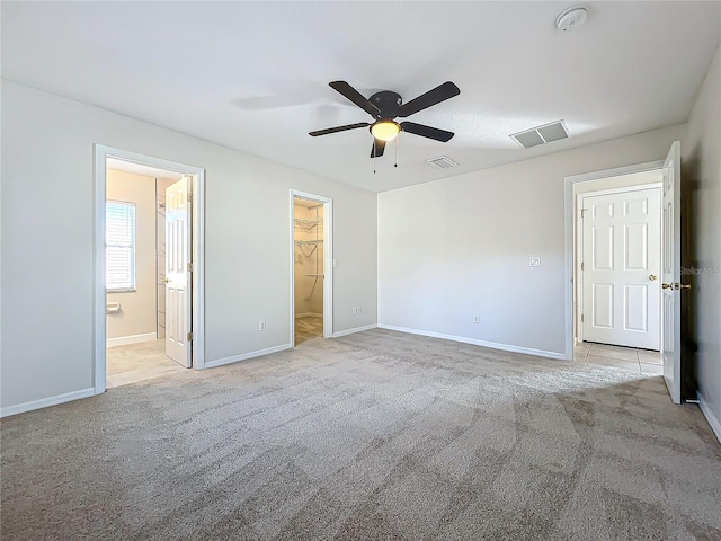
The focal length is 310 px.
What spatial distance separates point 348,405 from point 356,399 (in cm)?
13

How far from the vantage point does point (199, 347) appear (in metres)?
3.46

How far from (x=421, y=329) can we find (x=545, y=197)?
264 centimetres

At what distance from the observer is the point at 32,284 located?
248 centimetres

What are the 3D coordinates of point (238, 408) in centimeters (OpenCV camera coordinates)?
(-97, 110, 249)

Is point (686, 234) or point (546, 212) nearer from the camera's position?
point (686, 234)

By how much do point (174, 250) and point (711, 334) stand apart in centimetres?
508

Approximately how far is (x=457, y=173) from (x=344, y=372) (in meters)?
3.27

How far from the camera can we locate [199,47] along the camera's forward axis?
6.52 ft

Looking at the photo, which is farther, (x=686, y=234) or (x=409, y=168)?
(x=409, y=168)

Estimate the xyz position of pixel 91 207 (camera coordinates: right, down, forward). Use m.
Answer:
(-2.38, -0.55, 2.76)

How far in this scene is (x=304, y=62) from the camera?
2.12 meters

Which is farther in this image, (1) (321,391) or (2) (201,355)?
(2) (201,355)

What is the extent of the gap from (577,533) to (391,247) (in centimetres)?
462

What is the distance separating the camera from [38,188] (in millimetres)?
2506

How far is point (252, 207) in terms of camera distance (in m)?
3.95

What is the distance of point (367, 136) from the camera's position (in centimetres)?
332

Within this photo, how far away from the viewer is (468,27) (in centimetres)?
183

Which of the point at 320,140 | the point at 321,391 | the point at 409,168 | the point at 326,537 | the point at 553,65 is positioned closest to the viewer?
the point at 326,537

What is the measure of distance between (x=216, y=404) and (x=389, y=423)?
1428 mm

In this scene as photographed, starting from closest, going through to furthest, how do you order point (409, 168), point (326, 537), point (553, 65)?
point (326, 537), point (553, 65), point (409, 168)

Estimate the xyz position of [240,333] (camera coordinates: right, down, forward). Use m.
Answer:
(-1.47, 0.77, 3.83)

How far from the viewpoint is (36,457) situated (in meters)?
1.85
